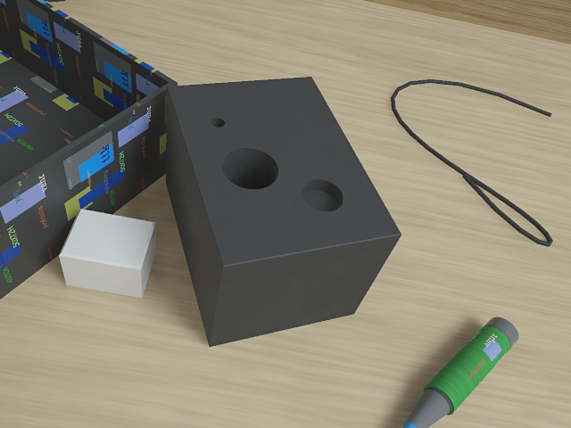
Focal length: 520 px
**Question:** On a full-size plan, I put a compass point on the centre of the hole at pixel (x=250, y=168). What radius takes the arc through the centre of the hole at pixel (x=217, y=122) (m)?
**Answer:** 0.035 meters

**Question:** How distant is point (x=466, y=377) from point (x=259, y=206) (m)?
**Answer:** 0.142 meters

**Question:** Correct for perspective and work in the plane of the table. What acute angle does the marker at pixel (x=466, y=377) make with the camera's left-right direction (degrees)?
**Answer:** 43°

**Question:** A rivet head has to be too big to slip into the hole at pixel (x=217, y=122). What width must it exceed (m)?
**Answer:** 0.007 meters

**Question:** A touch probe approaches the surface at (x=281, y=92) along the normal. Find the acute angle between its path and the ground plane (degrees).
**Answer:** 90°

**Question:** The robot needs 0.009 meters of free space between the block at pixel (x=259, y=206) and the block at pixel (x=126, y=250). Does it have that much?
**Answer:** Yes

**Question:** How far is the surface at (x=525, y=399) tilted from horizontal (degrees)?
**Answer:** 0°

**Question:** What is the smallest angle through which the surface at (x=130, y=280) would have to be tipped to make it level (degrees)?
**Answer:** 90°

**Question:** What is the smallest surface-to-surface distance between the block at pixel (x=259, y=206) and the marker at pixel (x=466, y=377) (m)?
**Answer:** 0.054 meters

